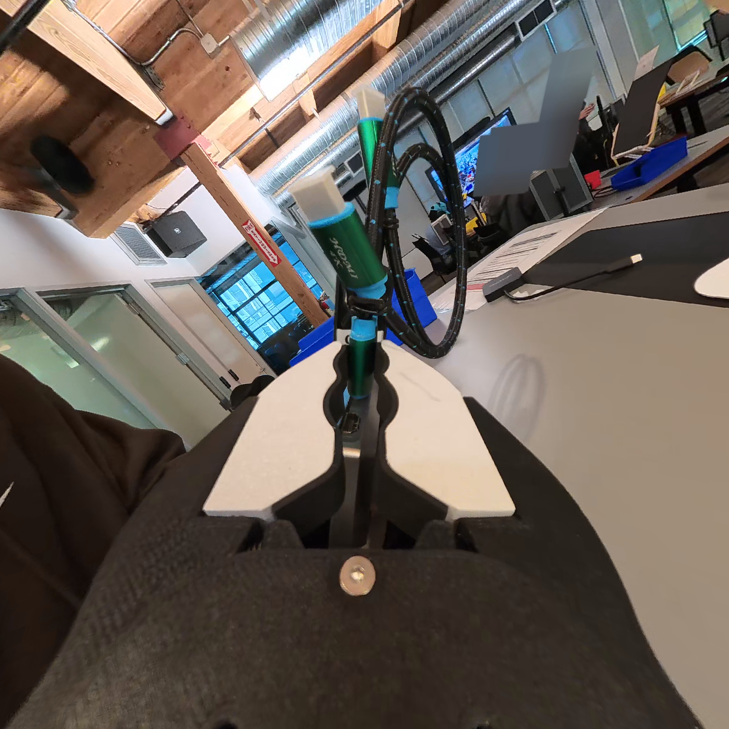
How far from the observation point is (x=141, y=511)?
0.208 ft

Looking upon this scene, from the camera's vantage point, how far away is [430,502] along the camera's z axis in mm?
65

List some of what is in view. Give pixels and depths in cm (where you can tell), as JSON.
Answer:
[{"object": "braided black cable", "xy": [457, 236]}, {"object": "grey table", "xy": [591, 394], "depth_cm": 21.6}, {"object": "green cable plug", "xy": [361, 371]}]

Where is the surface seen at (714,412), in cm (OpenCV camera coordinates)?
(18.2, 2.5, 16.0)

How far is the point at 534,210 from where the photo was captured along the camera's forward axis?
193.8 cm

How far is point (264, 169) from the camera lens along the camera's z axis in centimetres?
416.5

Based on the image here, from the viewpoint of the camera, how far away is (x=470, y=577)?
5.0 centimetres

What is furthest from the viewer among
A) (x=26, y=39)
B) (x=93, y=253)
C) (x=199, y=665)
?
(x=93, y=253)

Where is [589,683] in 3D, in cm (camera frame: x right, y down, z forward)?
(2.9, 4.1, 3.9)

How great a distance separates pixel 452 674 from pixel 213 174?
3.440 metres

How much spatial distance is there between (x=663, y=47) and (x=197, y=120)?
6660 mm

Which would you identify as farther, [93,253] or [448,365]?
[93,253]

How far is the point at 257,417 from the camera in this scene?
87mm

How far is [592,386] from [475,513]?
8.35 inches

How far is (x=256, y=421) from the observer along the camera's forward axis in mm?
86

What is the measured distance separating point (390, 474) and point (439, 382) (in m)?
0.040

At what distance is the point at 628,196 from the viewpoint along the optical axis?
177.1 cm

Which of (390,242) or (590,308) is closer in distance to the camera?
(390,242)
